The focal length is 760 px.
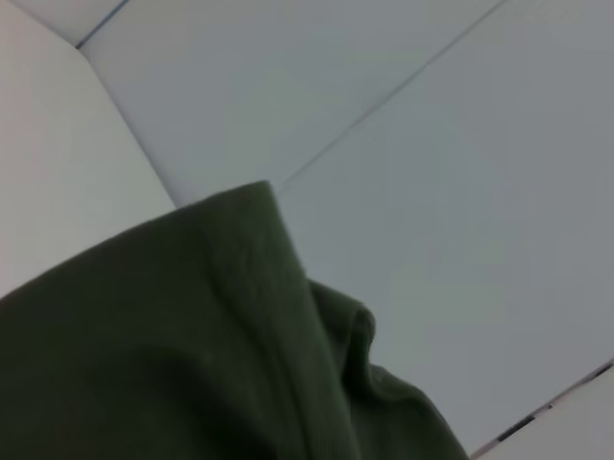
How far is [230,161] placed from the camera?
3.151 feet

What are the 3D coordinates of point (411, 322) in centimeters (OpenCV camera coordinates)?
(11.2, 10.0, 82.7)

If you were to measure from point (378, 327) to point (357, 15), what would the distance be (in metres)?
0.381

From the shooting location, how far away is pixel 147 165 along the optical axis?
994mm

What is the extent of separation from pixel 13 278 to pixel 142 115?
532 mm

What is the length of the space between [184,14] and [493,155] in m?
0.466

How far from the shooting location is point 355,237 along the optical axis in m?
0.874

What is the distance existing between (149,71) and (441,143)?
424 mm

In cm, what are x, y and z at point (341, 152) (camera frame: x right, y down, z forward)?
(4.0, -9.2, 90.5)

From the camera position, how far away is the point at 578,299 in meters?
0.772

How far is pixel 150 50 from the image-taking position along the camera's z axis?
1.044 m

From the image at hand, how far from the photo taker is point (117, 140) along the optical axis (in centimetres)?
95.5

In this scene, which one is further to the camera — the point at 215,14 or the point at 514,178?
the point at 215,14

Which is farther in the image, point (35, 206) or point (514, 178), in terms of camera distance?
point (514, 178)

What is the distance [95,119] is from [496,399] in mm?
572

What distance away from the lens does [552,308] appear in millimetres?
779

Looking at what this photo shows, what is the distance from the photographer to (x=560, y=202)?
800 millimetres

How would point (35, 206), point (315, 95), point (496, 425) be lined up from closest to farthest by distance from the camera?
1. point (35, 206)
2. point (496, 425)
3. point (315, 95)

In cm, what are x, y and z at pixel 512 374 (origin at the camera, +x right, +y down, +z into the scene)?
(20.5, 14.6, 77.8)

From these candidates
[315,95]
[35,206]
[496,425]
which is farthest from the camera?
[315,95]

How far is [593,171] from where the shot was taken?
79.6 centimetres

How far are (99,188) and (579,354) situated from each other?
51.0 centimetres
